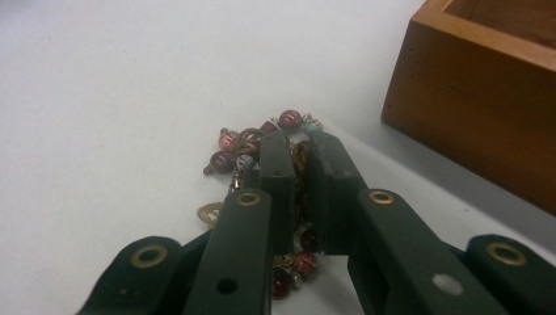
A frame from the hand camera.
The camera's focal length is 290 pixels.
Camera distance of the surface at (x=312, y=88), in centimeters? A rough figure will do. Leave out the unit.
14
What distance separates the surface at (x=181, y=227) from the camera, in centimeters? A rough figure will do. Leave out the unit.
11
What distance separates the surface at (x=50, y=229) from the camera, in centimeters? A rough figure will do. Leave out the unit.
12
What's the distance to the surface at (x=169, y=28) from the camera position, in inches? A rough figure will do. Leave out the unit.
7
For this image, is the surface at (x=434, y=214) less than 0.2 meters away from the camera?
Yep.
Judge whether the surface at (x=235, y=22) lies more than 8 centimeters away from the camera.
Yep.
